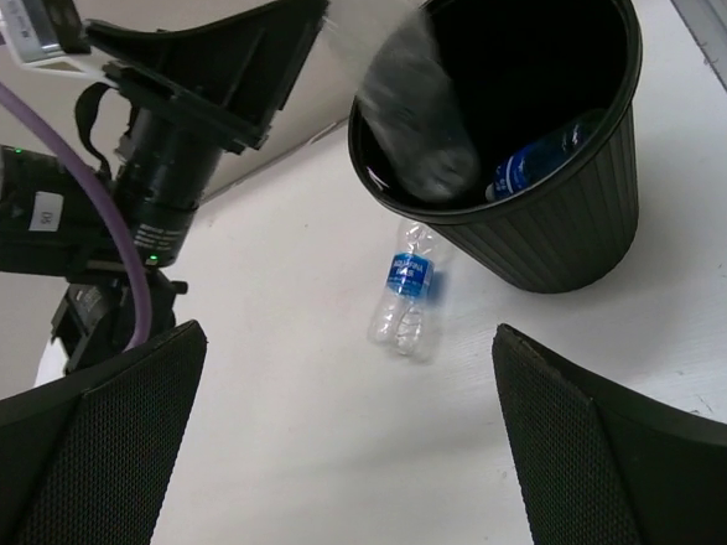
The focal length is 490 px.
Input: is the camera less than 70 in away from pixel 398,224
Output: yes
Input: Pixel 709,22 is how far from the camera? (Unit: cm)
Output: 56.4 cm
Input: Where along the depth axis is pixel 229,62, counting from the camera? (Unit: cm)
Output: 26.5 cm
